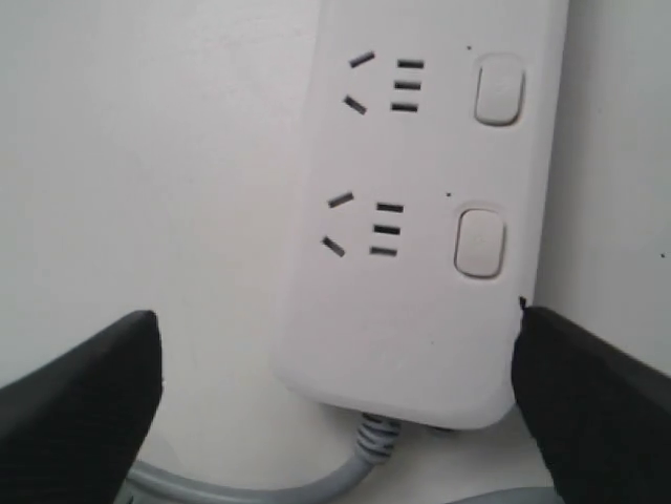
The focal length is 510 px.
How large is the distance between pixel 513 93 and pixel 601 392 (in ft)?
0.268

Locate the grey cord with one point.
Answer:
(372,435)

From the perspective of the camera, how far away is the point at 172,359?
18.1 cm

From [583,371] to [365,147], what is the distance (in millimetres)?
78

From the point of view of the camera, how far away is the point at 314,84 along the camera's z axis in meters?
0.150

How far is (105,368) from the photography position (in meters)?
0.096

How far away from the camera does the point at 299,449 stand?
0.170 m

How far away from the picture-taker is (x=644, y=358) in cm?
15.5

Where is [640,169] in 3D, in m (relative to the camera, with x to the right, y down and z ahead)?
(0.095, -0.018, 0.161)

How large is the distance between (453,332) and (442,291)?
0.035 feet

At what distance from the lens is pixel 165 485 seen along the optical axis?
17.3cm

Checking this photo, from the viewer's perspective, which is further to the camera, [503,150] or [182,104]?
[182,104]

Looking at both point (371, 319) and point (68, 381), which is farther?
point (371, 319)

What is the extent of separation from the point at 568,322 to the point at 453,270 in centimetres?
3.3

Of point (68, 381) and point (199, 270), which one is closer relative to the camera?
point (68, 381)

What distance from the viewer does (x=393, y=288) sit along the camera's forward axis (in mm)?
137

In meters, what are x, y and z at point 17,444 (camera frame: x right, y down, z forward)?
(-0.043, 0.029, 0.070)

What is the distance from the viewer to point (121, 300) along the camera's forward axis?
0.187 metres
